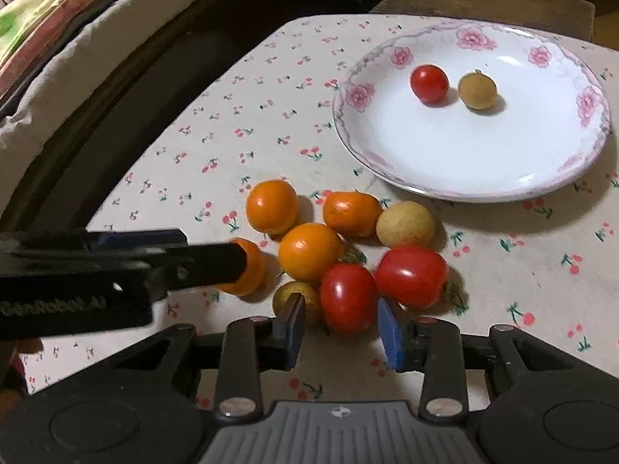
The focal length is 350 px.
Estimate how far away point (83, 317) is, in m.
0.083
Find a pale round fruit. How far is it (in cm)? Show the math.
Location: (406, 222)
Endpoints: (376, 225), (435, 222)
Size in pixels = sqrt((435 - 376)^2 + (225 - 222)^2) = 59 px
Real size ≈ 3.2 cm
Distance = focal length * real size / size in pixels = 350 * 3.2 / 59 = 19.0 cm
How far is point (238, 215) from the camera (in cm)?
24.9
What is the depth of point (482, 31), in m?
0.245
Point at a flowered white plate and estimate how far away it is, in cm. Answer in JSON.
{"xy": [545, 130], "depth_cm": 20.1}
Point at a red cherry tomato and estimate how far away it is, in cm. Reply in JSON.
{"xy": [430, 83], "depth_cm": 23.1}
